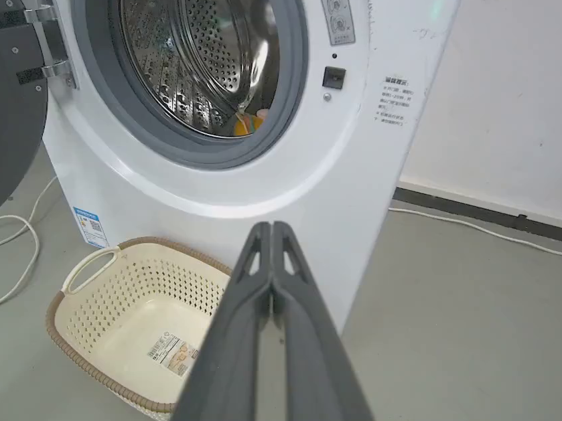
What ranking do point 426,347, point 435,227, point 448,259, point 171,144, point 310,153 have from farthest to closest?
point 435,227 → point 448,259 → point 426,347 → point 171,144 → point 310,153

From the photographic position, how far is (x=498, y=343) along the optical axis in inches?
26.23

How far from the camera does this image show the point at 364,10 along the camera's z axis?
314mm

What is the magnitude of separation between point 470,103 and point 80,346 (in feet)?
3.166

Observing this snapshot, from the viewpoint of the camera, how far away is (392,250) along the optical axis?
2.796 ft

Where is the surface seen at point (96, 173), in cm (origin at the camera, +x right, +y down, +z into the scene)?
(-33.9, -6.9, 58.0)

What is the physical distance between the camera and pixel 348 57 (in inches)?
13.78

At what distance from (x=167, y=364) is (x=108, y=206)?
1.049ft

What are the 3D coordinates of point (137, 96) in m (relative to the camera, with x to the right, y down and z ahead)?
(-0.241, -0.192, 0.536)

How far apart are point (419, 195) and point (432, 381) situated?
20.92 inches

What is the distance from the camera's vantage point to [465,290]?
30.21 inches

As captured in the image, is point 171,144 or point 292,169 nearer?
point 292,169

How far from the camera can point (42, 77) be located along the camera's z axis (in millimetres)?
455

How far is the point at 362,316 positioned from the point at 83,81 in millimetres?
672

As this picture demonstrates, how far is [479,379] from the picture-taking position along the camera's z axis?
608 millimetres

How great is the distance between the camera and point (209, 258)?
59.1 centimetres

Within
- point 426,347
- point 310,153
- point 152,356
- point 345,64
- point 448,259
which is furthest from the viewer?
point 448,259

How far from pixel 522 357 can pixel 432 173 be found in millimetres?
486

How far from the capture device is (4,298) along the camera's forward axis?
64.7 centimetres

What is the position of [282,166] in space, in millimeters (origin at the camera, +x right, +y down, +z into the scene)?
(1, -61, 456)

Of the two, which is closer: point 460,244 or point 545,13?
point 545,13

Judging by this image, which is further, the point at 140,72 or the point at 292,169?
the point at 140,72

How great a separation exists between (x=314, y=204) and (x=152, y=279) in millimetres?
397
